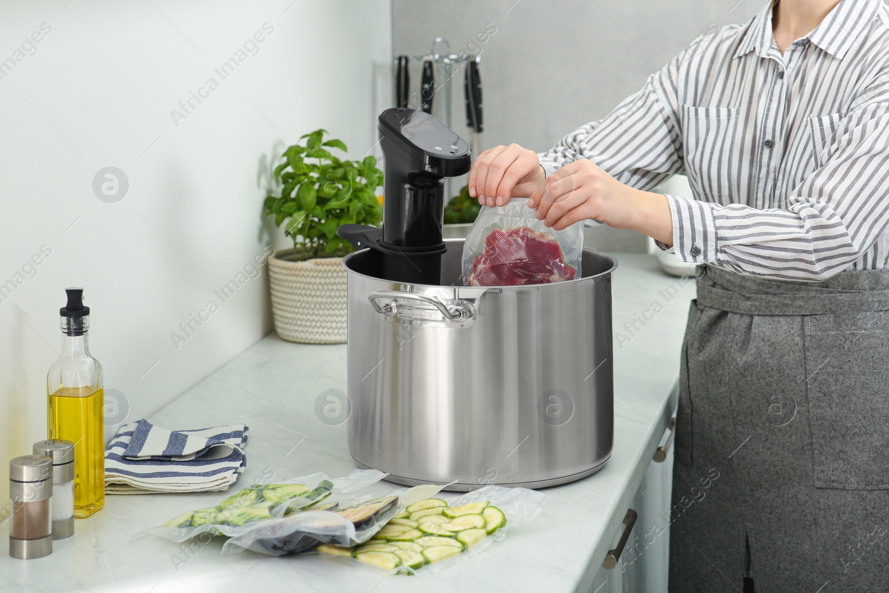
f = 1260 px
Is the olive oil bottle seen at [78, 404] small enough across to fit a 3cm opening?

Nope

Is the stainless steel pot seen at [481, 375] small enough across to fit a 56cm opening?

Yep

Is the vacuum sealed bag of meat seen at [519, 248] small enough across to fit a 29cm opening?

Yep

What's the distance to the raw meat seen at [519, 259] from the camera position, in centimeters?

166.7cm

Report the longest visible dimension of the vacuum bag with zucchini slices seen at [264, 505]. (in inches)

12.2in

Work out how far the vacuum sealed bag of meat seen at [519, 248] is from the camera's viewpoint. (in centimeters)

167.1cm

